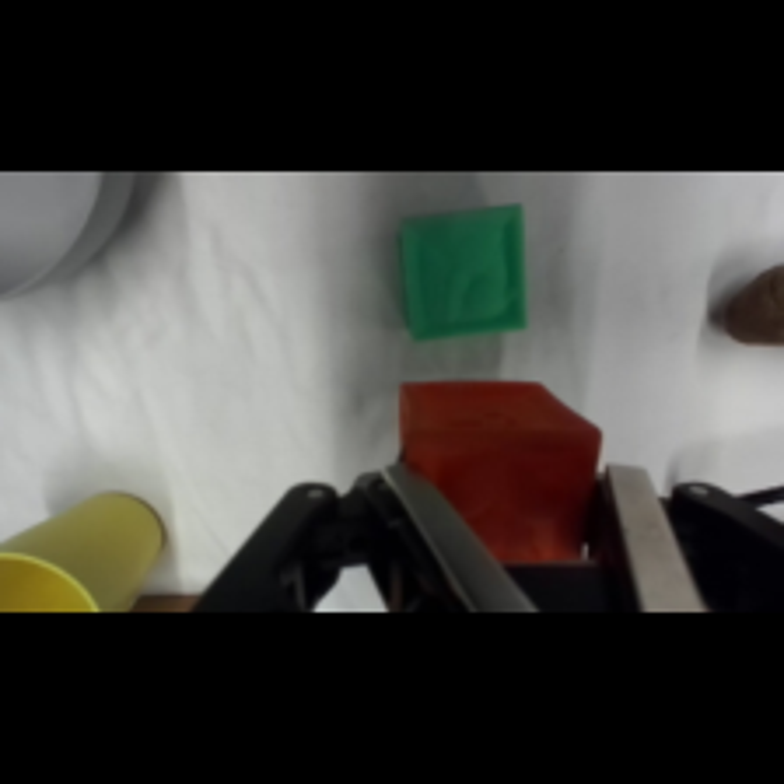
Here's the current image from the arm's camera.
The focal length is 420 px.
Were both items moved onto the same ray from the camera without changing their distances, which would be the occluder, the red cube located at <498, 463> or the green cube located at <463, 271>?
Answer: The red cube.
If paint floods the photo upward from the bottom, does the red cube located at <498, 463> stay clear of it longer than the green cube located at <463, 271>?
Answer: No.
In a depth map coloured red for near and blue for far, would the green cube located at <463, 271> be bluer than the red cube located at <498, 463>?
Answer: Yes.
